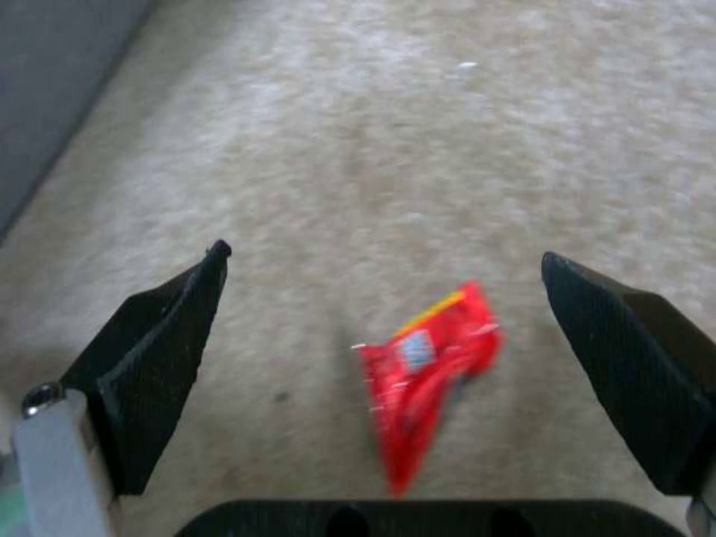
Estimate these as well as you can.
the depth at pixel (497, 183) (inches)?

about 8.2 in

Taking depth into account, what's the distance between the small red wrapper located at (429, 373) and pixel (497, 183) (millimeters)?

about 96 mm

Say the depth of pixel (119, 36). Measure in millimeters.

about 295 mm

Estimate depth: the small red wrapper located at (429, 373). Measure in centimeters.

about 16.7 cm

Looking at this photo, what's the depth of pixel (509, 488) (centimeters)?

about 15.7 cm

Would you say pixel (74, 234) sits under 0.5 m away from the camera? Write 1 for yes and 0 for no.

1

